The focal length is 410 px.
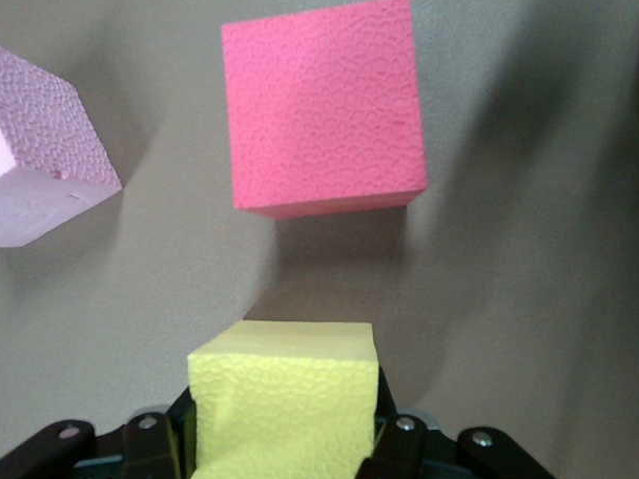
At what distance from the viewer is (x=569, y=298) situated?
171 millimetres

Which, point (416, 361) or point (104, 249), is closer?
point (416, 361)

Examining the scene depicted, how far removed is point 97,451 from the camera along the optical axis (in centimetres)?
10.6

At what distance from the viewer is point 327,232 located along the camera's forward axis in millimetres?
184

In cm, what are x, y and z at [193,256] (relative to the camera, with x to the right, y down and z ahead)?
(-5.9, 0.8, 19.2)

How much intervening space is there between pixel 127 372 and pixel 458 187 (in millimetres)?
178

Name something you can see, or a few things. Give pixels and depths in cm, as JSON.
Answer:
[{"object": "yellow block", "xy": [283, 407], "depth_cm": 12.1}]

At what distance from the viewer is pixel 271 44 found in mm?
128

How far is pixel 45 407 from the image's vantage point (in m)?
0.20

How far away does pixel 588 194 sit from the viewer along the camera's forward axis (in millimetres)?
170

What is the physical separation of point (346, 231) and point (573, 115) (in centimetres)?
10.8

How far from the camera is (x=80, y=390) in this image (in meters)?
0.20

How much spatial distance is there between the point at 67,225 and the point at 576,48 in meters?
0.25

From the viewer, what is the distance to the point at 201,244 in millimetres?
192

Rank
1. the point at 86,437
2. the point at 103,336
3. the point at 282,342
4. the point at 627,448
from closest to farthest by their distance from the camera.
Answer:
the point at 86,437 → the point at 282,342 → the point at 627,448 → the point at 103,336

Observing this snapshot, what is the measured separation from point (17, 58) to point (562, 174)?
23.4 cm

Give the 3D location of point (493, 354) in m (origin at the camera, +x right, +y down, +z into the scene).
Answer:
(0.075, 0.050, 0.174)
